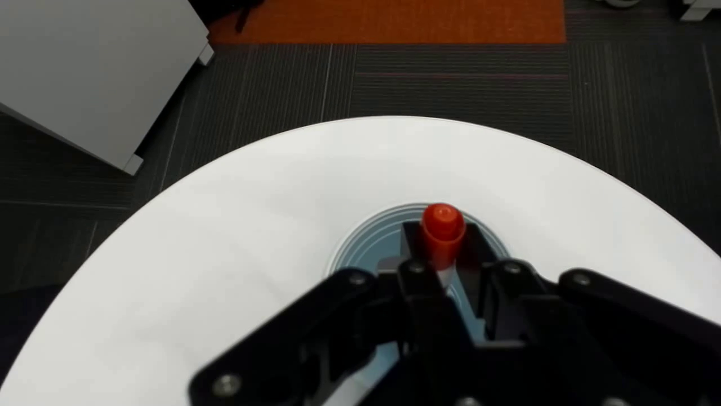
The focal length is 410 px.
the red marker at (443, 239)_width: 1.3 centimetres
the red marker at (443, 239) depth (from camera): 15.2 centimetres
